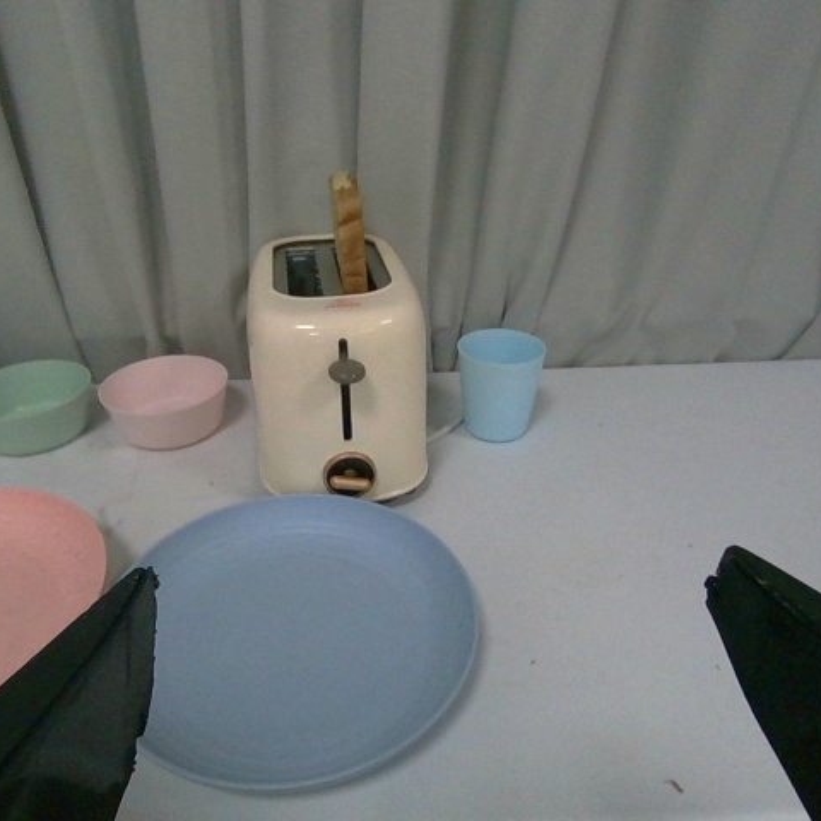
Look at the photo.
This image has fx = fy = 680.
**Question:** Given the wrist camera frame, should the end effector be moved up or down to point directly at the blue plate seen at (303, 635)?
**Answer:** Down.

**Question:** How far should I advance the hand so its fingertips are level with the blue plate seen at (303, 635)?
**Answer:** Approx. 22.5cm.

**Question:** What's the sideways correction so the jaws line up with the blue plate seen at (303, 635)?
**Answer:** Left by 3.9cm.

